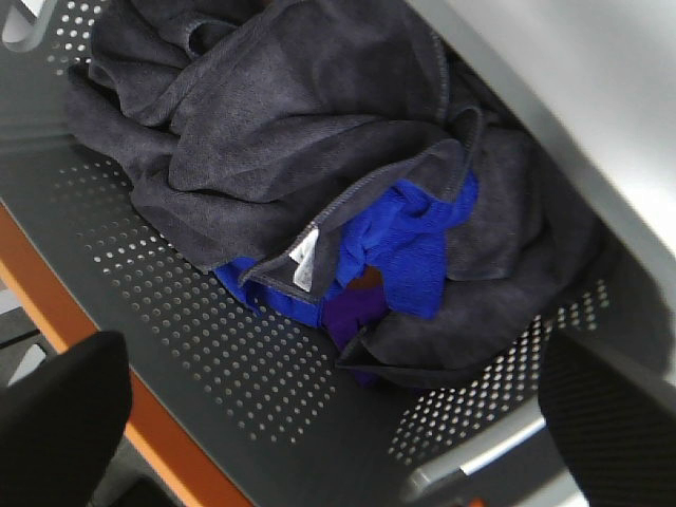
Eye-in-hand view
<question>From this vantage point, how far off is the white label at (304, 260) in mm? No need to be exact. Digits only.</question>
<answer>308</answer>
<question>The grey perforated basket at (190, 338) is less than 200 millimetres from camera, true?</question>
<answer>no</answer>
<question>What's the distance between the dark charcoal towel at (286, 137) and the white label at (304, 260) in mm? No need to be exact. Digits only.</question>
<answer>76</answer>
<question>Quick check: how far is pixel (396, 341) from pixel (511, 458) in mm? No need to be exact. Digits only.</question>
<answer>136</answer>
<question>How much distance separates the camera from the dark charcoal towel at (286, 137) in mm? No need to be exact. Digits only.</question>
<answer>317</answer>
